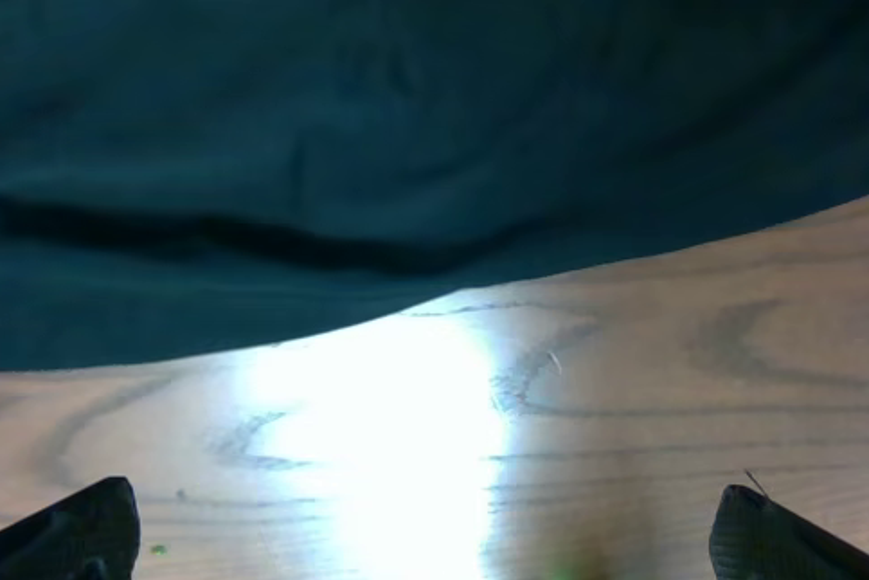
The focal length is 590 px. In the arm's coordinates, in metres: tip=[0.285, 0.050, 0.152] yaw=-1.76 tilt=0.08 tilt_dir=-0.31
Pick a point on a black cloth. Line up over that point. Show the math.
Black cloth: pixel (184, 173)
Where the gripper would land: (423, 266)
Error right in the picture ≈ -0.096 m
Error up in the picture ≈ 0.039 m
Picture right, in the arm's axes = (cos(yaw), sin(yaw)) = (cos(-1.76), sin(-1.76)) = (-0.188, -0.982)
Picture up, in the arm's axes = (-sin(yaw), cos(yaw)) = (0.982, -0.188)
Move = error right * picture right + error up * picture up = -0.096 * (-0.188, -0.982) + 0.039 * (0.982, -0.188) = (0.056, 0.087) m
Goal = tip + move = (0.285, 0.050) + (0.056, 0.087) = (0.341, 0.137) m
Distance to move = sqrt(0.056^2 + 0.087^2) = 0.103 m
Lined up before moving (within 0.02 m)? 0.103 >= 0.02, so no
